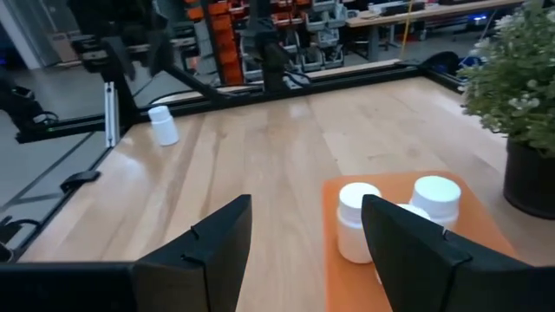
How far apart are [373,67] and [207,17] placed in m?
2.029

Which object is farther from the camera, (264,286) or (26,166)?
(26,166)

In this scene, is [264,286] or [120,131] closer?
[264,286]

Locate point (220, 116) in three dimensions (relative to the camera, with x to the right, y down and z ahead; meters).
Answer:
(-0.132, -0.094, 0.636)

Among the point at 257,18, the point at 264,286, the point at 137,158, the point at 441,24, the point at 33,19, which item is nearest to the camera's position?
the point at 264,286

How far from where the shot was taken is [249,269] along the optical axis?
0.915 ft

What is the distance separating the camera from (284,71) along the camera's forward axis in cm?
66.9

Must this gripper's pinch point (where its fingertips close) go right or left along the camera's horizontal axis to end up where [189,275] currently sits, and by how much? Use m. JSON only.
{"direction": "left", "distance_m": 0.027}

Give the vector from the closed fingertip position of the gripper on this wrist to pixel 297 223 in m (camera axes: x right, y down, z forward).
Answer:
(0.012, 0.057, 0.216)

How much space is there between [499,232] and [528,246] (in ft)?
0.077

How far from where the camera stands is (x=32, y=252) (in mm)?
342

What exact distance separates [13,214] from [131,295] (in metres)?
2.489

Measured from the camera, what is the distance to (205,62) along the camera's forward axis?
2.576 meters

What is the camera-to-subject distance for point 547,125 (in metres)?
0.206

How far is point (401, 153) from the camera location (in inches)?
16.33

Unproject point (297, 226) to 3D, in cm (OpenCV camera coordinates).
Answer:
(2.1, 7.9, 32.0)

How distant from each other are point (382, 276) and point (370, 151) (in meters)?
0.363

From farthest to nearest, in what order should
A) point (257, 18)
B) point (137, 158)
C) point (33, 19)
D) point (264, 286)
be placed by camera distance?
point (33, 19)
point (257, 18)
point (137, 158)
point (264, 286)

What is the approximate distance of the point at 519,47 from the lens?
21.9 centimetres

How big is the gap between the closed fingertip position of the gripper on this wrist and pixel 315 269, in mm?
185

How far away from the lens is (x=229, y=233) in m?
0.074

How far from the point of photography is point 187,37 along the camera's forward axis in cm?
46.6

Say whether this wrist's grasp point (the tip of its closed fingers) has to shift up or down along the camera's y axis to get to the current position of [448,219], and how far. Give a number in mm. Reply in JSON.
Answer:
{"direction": "down", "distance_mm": 33}

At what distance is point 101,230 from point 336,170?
32.6 centimetres

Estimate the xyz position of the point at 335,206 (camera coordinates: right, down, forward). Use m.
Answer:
(0.068, 0.059, 0.338)

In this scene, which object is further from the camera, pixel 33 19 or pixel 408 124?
pixel 33 19

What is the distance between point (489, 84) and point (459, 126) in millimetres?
245
